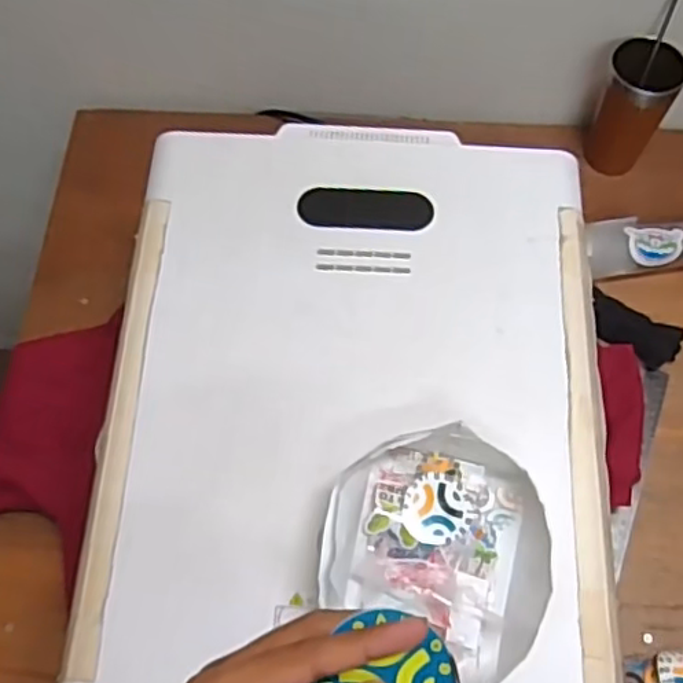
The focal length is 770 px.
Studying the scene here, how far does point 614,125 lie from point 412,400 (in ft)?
1.557

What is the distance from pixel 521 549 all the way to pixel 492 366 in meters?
0.154

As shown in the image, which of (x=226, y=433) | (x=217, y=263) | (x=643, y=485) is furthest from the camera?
(x=643, y=485)

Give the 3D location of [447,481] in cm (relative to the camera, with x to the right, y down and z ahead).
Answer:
(8.2, 10.8, 58.4)

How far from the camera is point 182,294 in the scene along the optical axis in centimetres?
67.3

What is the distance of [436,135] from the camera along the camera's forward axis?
2.463 ft

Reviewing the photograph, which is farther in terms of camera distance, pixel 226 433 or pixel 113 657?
pixel 226 433

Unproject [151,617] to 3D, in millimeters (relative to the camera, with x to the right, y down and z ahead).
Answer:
(-138, 201, 561)

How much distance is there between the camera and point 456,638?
53.6 cm

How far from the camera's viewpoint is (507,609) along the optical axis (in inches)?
21.75

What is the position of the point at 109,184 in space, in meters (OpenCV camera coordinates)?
(-0.288, -0.195, 0.990)

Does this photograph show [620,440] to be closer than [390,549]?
No

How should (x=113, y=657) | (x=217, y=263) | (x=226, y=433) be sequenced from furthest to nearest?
(x=217, y=263), (x=226, y=433), (x=113, y=657)

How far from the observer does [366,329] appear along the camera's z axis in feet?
2.163

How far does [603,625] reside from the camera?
1.807 feet

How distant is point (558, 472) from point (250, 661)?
357 millimetres

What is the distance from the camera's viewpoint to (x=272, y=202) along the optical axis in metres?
0.716

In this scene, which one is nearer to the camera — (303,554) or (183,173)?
(303,554)

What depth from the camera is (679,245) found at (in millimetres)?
845

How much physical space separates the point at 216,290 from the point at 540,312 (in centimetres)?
28.1

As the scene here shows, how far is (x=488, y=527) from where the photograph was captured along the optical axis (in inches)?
22.63

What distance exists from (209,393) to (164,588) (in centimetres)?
15.6

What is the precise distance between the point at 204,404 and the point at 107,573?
146 millimetres
